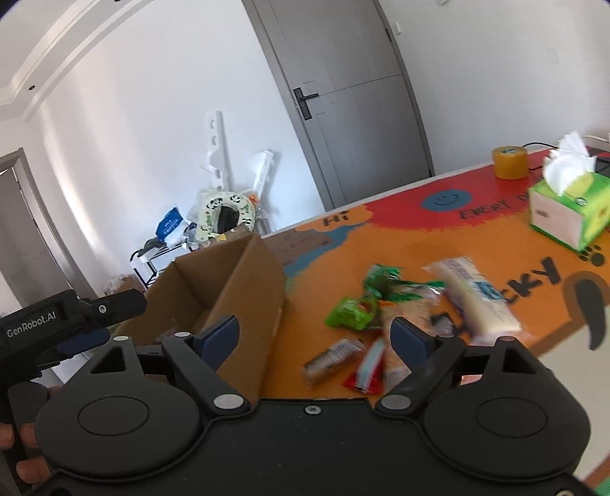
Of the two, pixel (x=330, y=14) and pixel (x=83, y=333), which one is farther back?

pixel (x=330, y=14)

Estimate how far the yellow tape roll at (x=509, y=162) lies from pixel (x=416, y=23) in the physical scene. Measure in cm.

132.0

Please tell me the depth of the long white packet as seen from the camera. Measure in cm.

22.7

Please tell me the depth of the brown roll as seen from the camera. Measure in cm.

25.2

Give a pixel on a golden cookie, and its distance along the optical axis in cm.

Not in this picture

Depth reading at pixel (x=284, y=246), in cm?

55.6

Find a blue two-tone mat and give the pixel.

Not found

